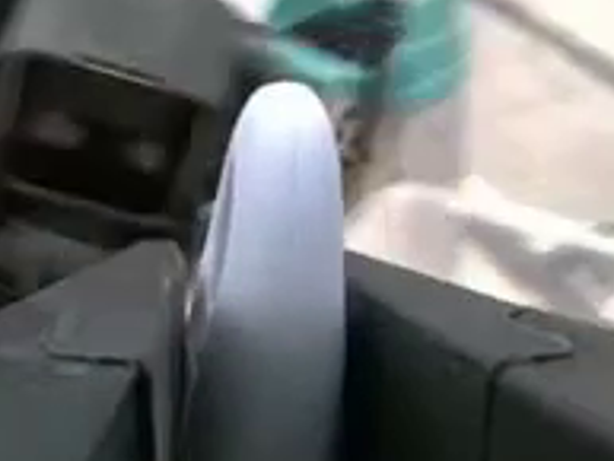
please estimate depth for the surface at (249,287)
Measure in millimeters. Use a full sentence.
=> The z-distance from the camera to the surface at (249,287) is 91 mm.
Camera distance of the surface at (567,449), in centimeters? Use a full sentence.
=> From where the picture was taken, the surface at (567,449) is about 6 cm away.
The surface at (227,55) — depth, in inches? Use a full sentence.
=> Along the camera's viewing axis, the surface at (227,55) is 9 in out.
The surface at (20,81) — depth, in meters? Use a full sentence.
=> The surface at (20,81) sits 0.21 m from the camera.
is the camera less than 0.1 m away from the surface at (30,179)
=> no
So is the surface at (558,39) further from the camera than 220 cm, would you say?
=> yes
